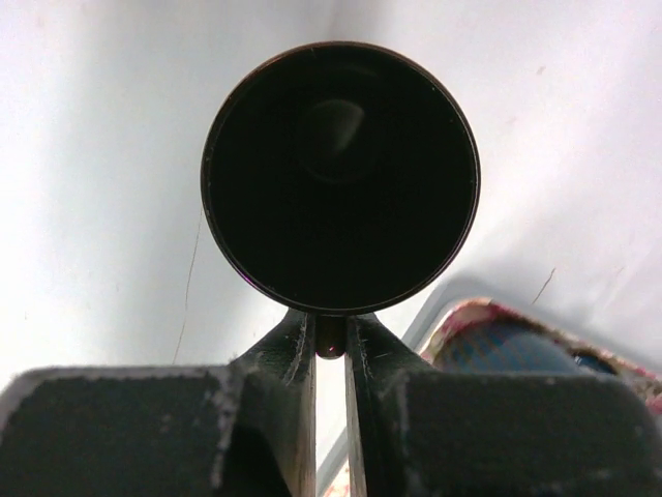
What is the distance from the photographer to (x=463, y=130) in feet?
0.31

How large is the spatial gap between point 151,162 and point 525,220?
0.662 feet

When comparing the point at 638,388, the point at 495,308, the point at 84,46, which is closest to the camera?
the point at 84,46

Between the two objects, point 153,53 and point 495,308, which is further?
point 495,308

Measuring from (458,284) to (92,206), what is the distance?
0.20 m

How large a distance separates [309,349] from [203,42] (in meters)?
0.15

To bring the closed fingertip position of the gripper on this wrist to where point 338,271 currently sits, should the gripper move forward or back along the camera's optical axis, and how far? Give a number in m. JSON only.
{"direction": "back", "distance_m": 0.031}

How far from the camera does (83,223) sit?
0.20 metres

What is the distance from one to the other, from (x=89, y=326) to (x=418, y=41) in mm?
225

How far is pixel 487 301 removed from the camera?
0.23m

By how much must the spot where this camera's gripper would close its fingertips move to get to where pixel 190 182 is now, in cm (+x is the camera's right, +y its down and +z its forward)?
(-7.0, -5.1, 5.0)

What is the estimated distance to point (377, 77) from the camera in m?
0.10

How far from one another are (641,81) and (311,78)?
200 millimetres

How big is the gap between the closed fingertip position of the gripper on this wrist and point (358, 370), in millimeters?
73

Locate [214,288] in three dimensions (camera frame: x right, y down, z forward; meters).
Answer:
(-0.066, 0.020, 0.221)

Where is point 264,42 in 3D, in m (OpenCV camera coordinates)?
(-0.032, -0.095, 0.183)

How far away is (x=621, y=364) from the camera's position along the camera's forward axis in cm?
25.8

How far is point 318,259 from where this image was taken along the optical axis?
12.1 centimetres

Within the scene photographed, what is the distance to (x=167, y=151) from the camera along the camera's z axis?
19.4 centimetres

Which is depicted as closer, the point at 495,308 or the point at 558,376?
the point at 558,376

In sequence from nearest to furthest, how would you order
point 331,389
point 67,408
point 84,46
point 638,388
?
point 67,408, point 331,389, point 84,46, point 638,388

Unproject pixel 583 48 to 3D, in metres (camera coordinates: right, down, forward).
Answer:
(0.124, -0.101, 0.200)

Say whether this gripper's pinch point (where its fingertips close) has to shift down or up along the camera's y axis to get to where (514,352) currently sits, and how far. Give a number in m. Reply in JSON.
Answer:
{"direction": "down", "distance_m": 0.036}

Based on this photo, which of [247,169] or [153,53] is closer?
[247,169]

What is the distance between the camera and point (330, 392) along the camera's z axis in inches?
4.41

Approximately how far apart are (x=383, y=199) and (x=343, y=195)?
0.61 inches

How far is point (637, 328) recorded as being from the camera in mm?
266
